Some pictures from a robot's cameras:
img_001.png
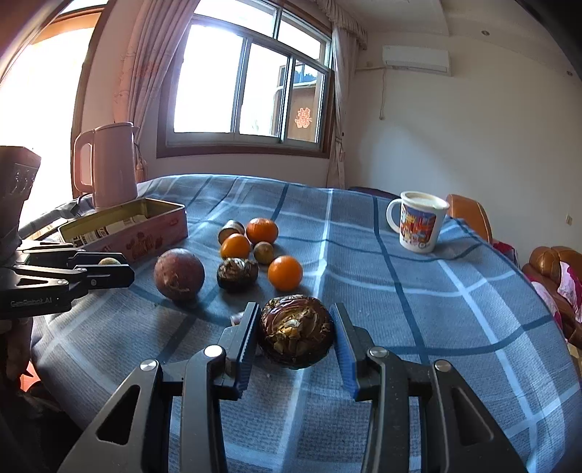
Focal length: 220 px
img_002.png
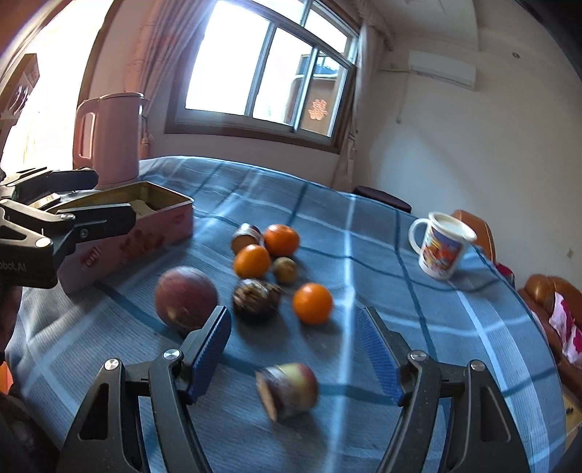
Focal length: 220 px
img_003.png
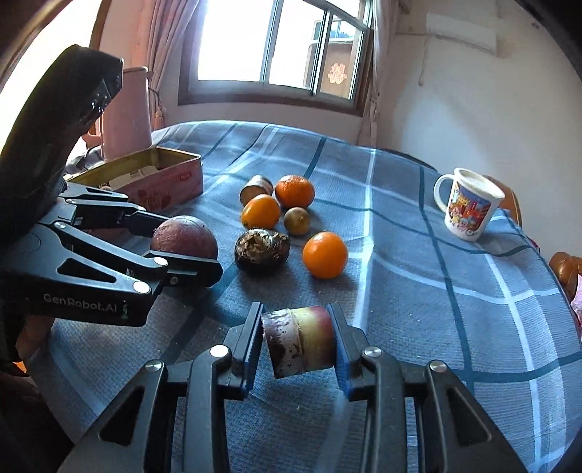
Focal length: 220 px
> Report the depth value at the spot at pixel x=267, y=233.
17.2 centimeters
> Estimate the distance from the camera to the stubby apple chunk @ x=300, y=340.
8.7 centimeters
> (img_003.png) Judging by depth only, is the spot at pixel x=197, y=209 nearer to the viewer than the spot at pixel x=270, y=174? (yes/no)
Yes
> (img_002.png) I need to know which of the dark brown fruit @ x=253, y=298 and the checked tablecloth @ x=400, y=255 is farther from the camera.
The checked tablecloth
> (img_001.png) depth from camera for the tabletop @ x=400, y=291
24.7 centimeters
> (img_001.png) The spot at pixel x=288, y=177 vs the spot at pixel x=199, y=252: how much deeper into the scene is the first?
169.7 centimeters
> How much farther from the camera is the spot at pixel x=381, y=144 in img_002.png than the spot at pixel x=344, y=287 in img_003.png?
201.8 centimeters
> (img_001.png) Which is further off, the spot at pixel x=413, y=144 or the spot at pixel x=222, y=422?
The spot at pixel x=413, y=144
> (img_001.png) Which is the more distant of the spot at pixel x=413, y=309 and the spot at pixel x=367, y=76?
The spot at pixel x=367, y=76
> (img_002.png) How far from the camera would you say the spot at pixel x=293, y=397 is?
10.3 centimeters
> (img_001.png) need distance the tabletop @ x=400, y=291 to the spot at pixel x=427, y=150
233.6 centimeters
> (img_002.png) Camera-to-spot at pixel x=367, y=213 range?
42.7 centimeters
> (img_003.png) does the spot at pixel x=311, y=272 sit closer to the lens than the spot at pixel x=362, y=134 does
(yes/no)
Yes
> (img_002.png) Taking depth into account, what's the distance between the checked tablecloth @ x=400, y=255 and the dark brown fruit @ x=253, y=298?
30.7 centimeters
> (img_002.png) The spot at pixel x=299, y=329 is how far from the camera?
18.6 centimeters
